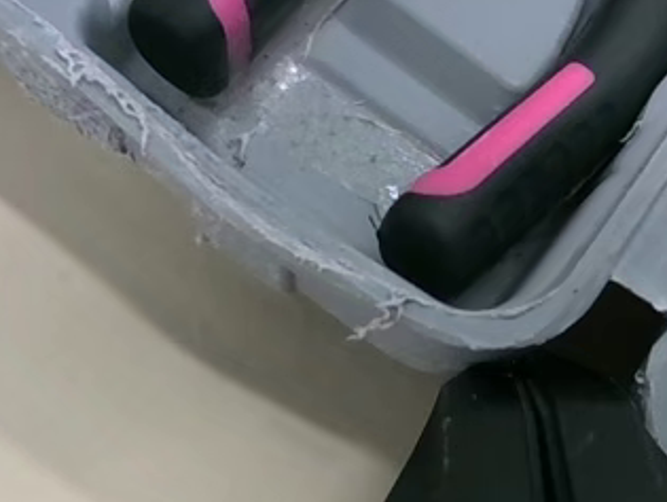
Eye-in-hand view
Question: The surface at <30, 462> is how far from the camera? (in cm)
Answer: 9.3 cm

Question: Depth estimate for the surface at <5, 136>, please. (in cm)
Answer: 10.8 cm

Question: Along the viewing direction, how far away is the surface at <278, 460>? (in cm)
Answer: 9.5 cm

Question: How far does the surface at <123, 443> lie from the point of view of this shot? (in cm)
Answer: 9.5 cm

Question: is the surface at <185, 439> further away than 4 cm from cam
Answer yes or no.
Answer: Yes

